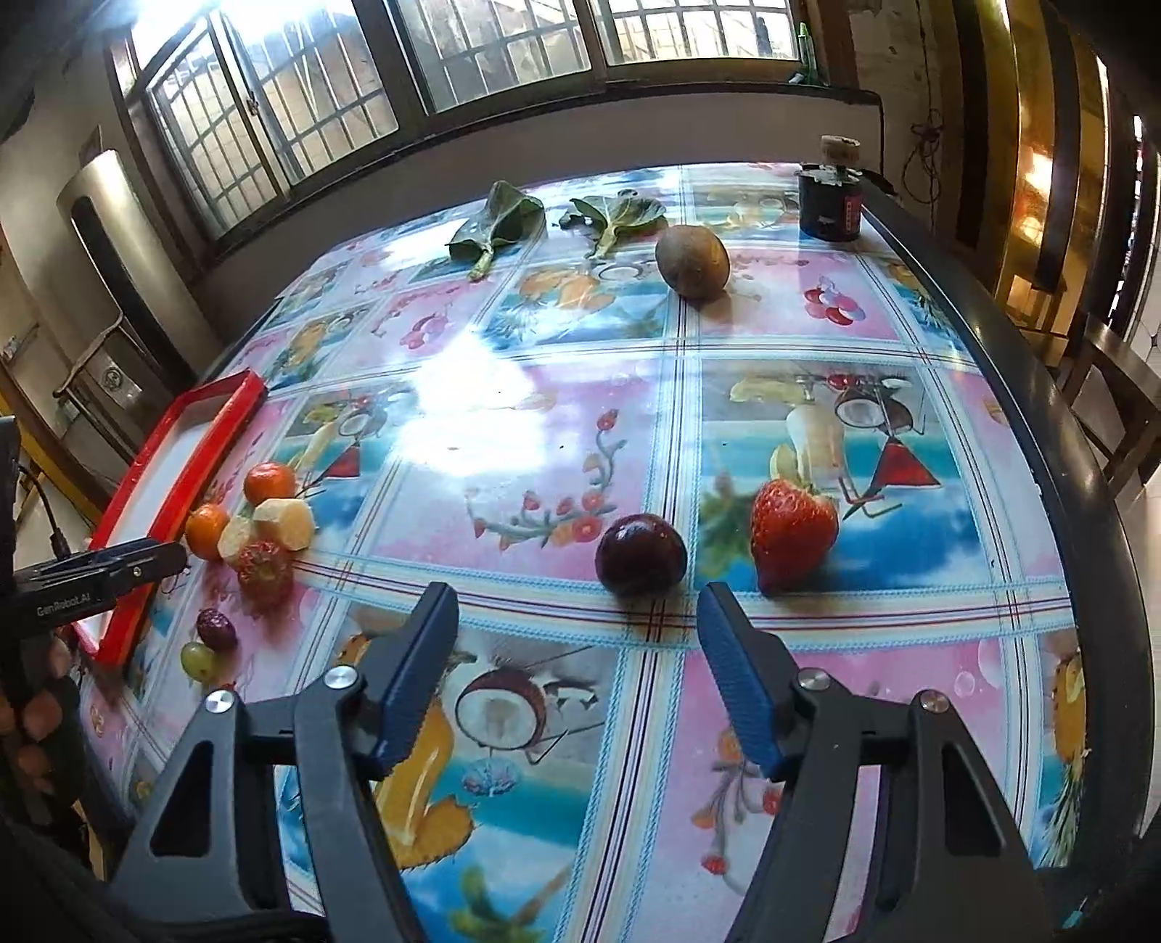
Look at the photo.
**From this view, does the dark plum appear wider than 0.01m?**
yep

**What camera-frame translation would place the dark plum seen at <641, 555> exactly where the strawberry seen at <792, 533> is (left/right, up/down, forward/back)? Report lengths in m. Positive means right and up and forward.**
[+0.046, +0.007, -0.013]

